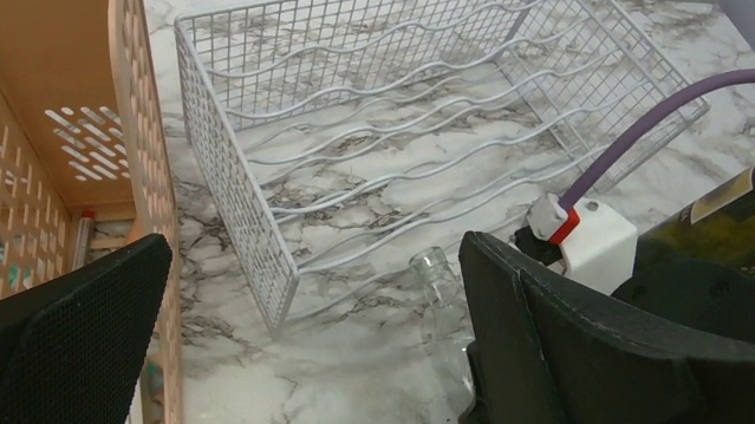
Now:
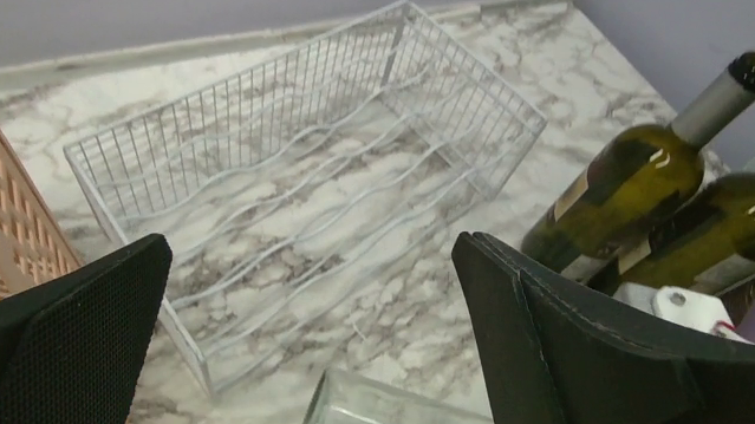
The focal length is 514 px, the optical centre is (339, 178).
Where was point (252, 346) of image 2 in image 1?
[322, 288]
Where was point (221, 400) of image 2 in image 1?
[281, 337]
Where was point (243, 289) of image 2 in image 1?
[322, 226]
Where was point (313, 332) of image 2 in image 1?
[390, 288]
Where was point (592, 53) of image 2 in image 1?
[734, 63]
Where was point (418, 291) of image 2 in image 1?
hidden
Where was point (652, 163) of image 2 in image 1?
out of view
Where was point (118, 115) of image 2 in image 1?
[219, 22]
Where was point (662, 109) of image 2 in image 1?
out of view
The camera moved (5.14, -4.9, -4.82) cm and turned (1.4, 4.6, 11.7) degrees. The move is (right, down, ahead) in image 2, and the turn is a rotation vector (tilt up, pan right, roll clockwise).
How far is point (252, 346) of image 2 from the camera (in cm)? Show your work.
Match in image 1: (322, 288)
Lens distortion: small
With the camera's turn undone = (322, 288) rotated by (-1.4, -4.6, -11.7) degrees = (305, 307)
Shift in x = 305 − 252 = 53 px
Pixels from centre = 305 − 339 = -34 px
Depth = (focal length × move right − pixels from centre × move ahead) ÷ shift = (514 × 5.14 − (-34) × (-4.82)) ÷ 53 = (2641.96 − 163.88) ÷ 53 = 2478.08 ÷ 53 = 46.8 cm
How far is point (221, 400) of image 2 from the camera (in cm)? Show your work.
Match in image 1: (281, 337)
Lens distortion: small
With the camera's turn undone = (281, 337) rotated by (-1.4, -4.6, -11.7) degrees = (274, 365)
Shift in x = 274 − 221 = 53 px
Pixels from centre = 274 − 339 = -65 px
Depth = (focal length × move right − pixels from centre × move ahead) ÷ shift = (514 × 5.14 − (-65) × (-4.82)) ÷ 53 = (2641.96 − 313.3) ÷ 53 = 2328.66 ÷ 53 = 43.9 cm
